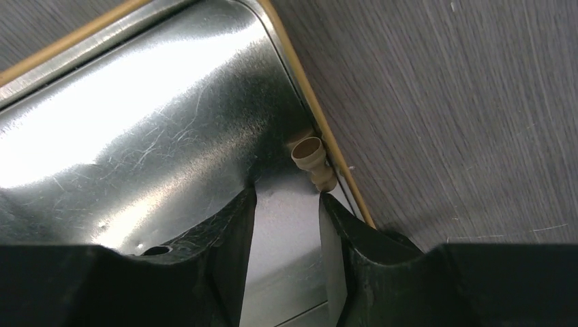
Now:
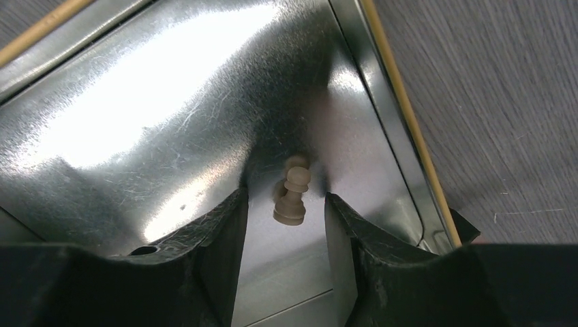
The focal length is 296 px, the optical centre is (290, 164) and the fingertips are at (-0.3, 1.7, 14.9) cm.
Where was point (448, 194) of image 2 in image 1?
[408, 218]
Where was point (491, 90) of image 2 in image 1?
[446, 125]
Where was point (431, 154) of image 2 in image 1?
[393, 180]
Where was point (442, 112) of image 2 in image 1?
[404, 141]
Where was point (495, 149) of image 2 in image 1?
[448, 178]
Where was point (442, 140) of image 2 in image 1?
[403, 167]
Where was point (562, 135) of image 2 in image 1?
[502, 168]
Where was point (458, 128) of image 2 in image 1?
[417, 157]
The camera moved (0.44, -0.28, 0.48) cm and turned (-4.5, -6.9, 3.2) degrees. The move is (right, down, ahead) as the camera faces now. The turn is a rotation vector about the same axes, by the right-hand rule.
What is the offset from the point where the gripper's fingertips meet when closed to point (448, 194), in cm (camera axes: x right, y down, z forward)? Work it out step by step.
In image 1: (408, 218)
Lens distortion: small
Without the rotation = (408, 218) rotated by (4.5, 6.9, -3.2) degrees = (452, 189)
Shift in y = 189 - 194 = -5 px, too small to triangulate
Estimated depth ~ 17.2 cm
Right of the camera = (x - centre x) * depth / focal length = (448 - 290) * 17.2 / 296 = 9.2 cm
Down from the camera = (y - centre y) * depth / focal length = (194 - 164) * 17.2 / 296 = 1.7 cm
Offset = (right, down, depth) - fingertips = (9.2, 1.7, 17.2) - (-0.3, 1.7, 14.9) = (9.5, 0.0, 2.3) cm
Between the fingers? no
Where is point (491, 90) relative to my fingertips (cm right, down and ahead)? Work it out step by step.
In image 1: (446, 125)
Lens distortion: small
Without the rotation = (446, 125) rotated by (4.5, 6.9, -3.2) degrees = (494, 87)
Shift in x = 494 - 491 = 3 px, too small to triangulate
Estimated depth ~ 14.4 cm
Right of the camera = (x - centre x) * depth / focal length = (491 - 290) * 14.4 / 296 = 9.8 cm
Down from the camera = (y - centre y) * depth / focal length = (90 - 164) * 14.4 / 296 = -3.6 cm
Offset = (right, down, depth) - fingertips = (9.8, -3.6, 14.4) - (-0.3, 1.7, 14.9) = (10.1, -5.3, -0.5) cm
Between the fingers? no
